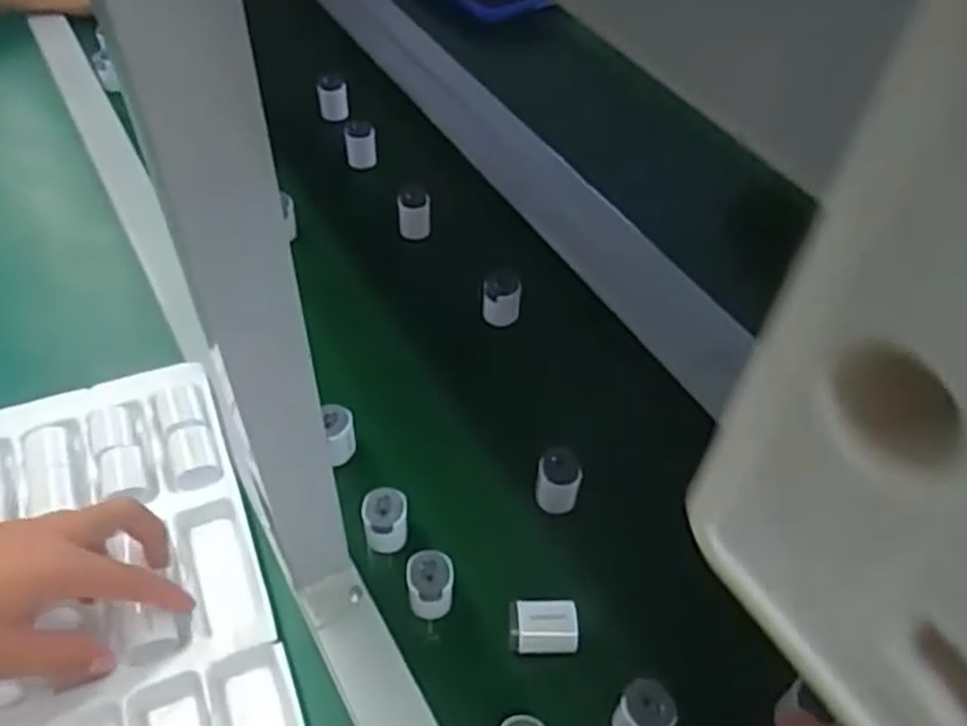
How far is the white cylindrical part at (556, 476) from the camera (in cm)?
56.6
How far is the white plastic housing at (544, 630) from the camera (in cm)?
50.3
